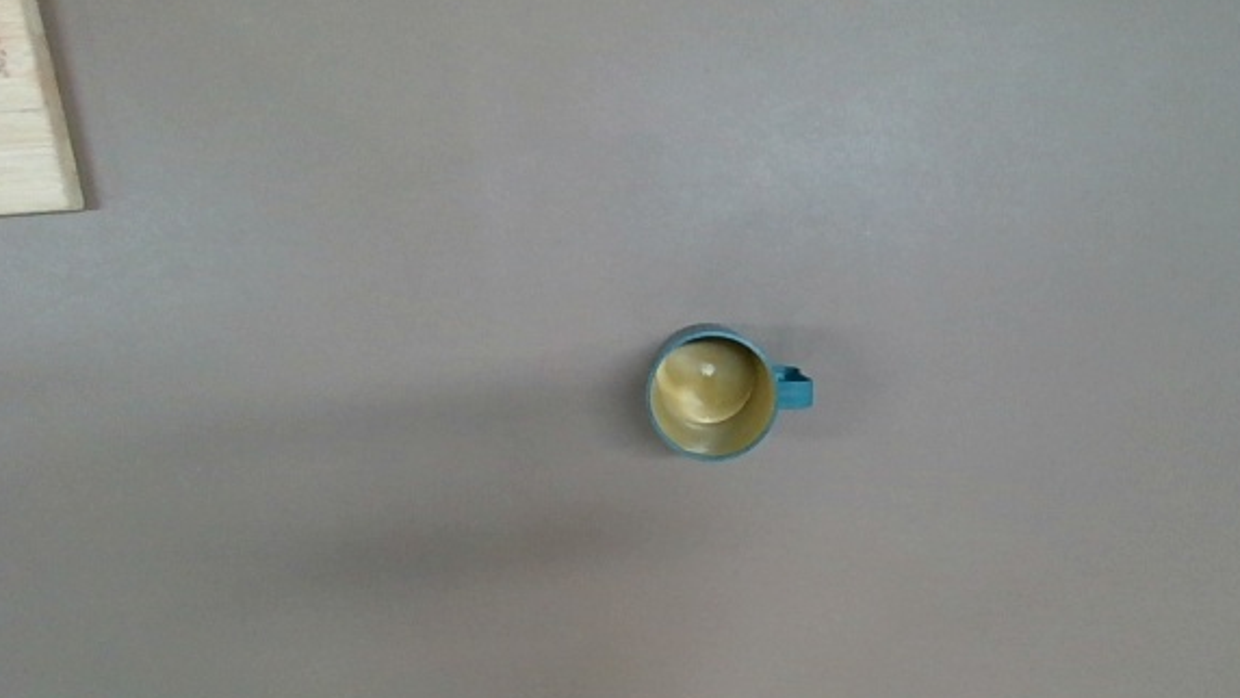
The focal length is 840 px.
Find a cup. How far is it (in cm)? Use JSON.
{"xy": [714, 395], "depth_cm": 61.2}
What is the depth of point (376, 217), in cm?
58.5
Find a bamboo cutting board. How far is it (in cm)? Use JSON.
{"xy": [35, 178], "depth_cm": 56.3}
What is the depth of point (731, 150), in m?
0.575
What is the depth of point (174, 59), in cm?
56.0
